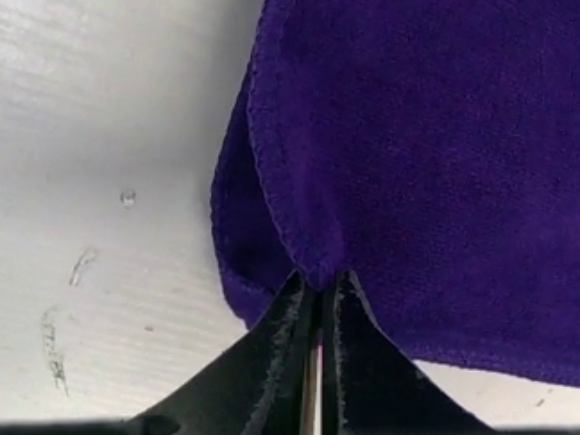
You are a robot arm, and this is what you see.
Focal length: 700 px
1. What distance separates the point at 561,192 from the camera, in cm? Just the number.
18.9
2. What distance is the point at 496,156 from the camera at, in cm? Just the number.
18.0
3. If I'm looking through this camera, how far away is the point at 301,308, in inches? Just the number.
4.7
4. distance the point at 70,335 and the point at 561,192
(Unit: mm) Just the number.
138
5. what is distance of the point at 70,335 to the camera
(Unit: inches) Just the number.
7.6
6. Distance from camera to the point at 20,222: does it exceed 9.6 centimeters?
Yes
